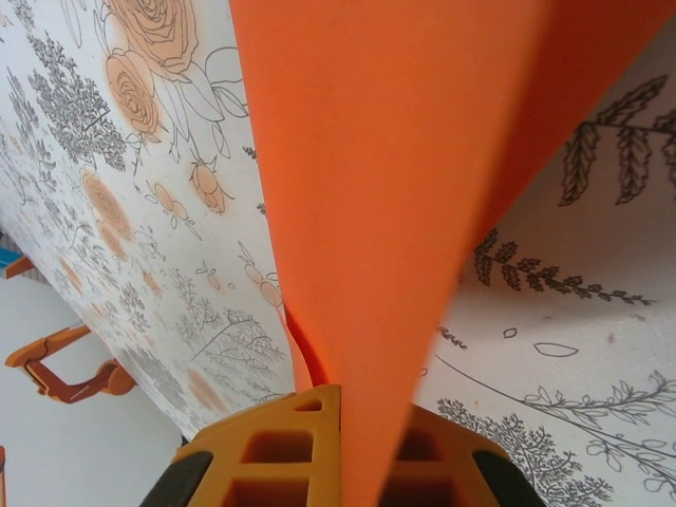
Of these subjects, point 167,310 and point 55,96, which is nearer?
point 55,96

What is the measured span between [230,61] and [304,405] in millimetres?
80

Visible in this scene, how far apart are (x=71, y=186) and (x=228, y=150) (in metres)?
0.18

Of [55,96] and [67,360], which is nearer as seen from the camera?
[55,96]

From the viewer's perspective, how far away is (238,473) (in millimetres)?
59

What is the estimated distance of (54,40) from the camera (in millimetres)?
152

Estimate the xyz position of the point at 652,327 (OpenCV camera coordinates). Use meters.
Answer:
(0.053, 0.013, 0.070)

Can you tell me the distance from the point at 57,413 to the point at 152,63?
698 mm

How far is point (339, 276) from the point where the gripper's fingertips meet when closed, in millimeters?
29

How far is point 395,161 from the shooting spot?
7.1cm

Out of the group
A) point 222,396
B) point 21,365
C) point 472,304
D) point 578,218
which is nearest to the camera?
point 578,218

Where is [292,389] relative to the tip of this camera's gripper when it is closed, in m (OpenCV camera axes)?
(-0.023, 0.032, 0.107)

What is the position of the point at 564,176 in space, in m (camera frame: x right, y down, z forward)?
(0.036, -0.012, 0.065)

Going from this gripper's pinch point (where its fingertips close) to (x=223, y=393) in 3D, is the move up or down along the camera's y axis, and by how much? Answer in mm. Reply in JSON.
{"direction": "down", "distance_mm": 67}

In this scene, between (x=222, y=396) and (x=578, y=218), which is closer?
(x=578, y=218)

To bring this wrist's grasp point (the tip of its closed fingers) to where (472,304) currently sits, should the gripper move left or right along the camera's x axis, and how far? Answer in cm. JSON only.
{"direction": "right", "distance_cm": 3.0}

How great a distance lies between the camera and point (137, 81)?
0.13m

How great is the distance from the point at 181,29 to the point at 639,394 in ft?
0.43

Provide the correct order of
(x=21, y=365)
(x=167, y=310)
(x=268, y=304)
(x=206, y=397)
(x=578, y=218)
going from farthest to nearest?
(x=21, y=365) > (x=206, y=397) > (x=167, y=310) > (x=268, y=304) > (x=578, y=218)

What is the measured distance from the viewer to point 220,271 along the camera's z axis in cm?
17.6

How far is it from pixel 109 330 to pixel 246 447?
0.50 m

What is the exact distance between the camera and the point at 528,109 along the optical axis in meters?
0.06

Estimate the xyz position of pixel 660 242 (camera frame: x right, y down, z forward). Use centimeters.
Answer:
(4.8, -0.2, 6.2)

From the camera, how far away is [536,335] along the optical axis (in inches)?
3.43

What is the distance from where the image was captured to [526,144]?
2.42 inches

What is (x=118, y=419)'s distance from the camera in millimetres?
661

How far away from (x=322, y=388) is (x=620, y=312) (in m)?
0.06
